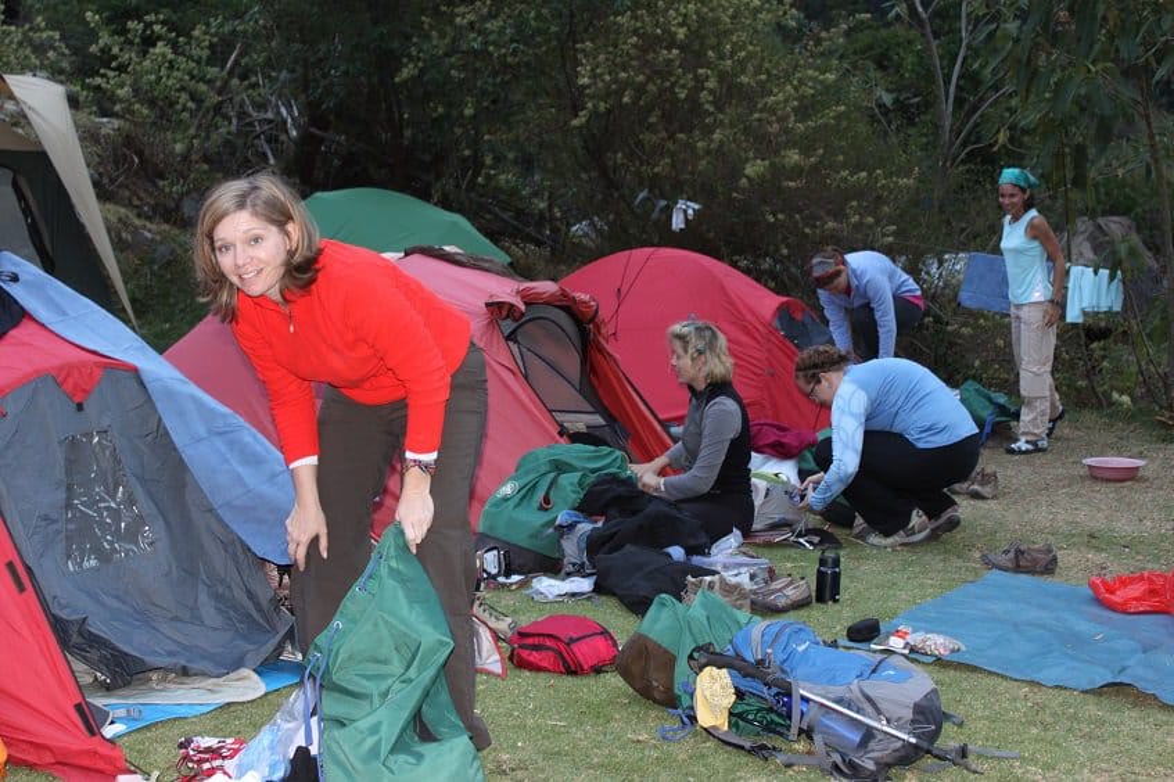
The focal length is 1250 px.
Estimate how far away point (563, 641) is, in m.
4.273
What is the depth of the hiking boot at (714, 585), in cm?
477.7
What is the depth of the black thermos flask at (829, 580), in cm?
500.4
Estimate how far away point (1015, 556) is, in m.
5.512
